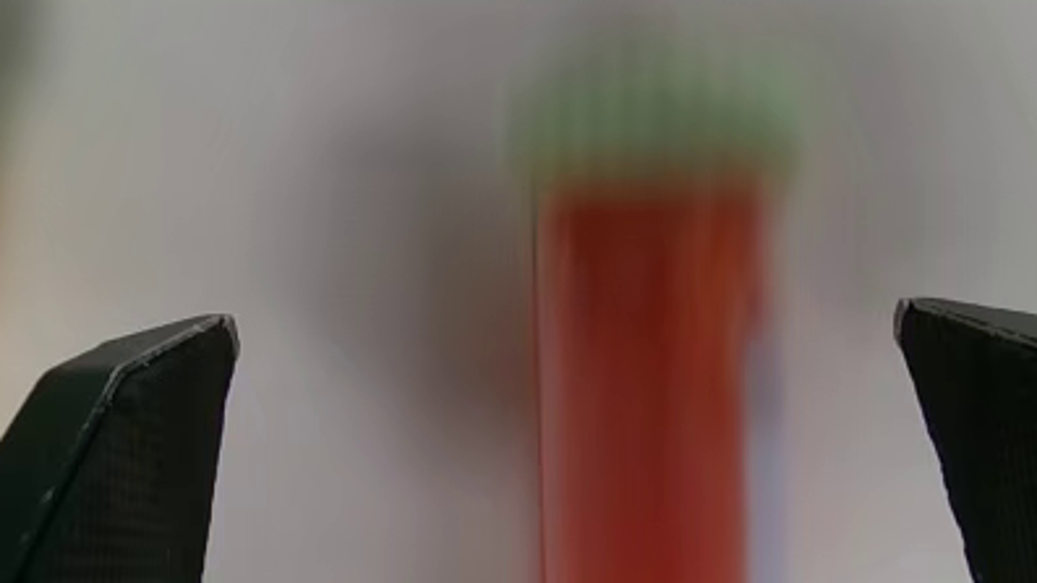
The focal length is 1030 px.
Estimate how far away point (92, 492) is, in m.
0.070
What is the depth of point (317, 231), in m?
0.132
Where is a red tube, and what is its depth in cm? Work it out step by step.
Pixel: (651, 458)
Edges: (539, 477), (743, 477)
Span in pixels = 743 − 539 = 204 px
Real span ≈ 2.4 cm
Distance from the camera = focal length × real span / span in pixels = 1030 × 2.4 / 204 = 12.1 cm
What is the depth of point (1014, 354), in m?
0.083
